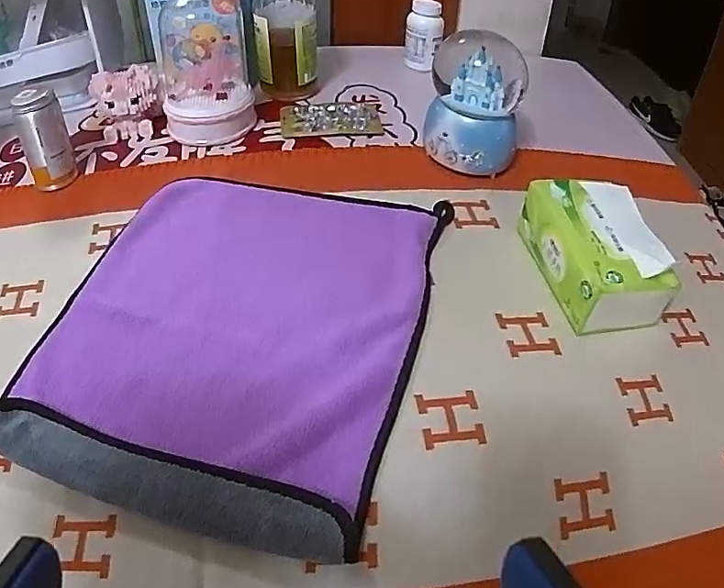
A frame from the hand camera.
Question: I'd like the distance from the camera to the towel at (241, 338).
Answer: 16.7 in.

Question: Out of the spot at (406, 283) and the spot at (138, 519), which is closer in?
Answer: The spot at (138, 519).

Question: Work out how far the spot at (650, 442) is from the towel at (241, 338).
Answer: 13.2 in.

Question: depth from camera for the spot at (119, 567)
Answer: 11.9 in.

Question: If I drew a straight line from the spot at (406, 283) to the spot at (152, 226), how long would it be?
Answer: 9.5 in.

